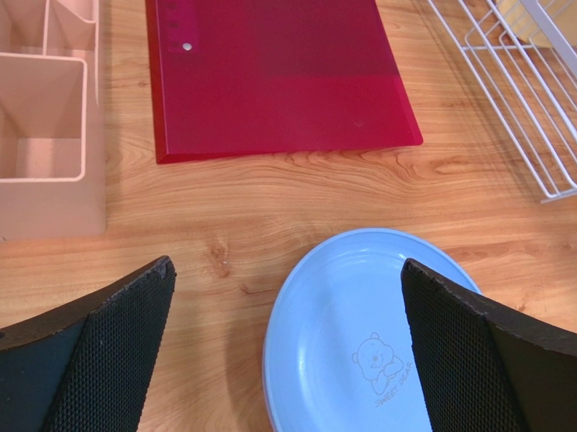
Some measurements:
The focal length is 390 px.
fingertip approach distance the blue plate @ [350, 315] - 2.0 inches
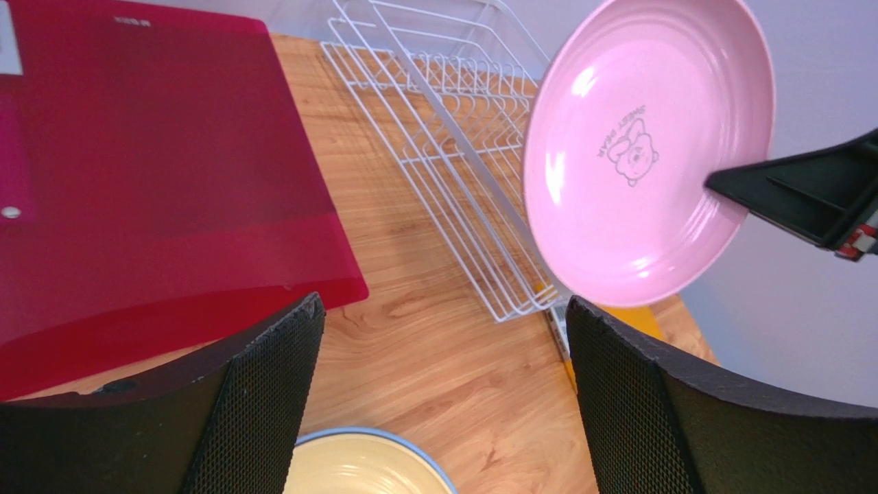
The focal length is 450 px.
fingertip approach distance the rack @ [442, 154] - 14.3 inches
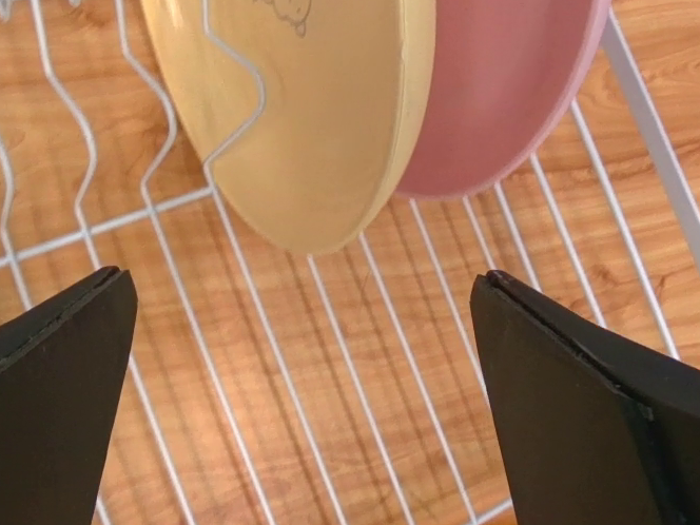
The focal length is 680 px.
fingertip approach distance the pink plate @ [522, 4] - 4.3 inches
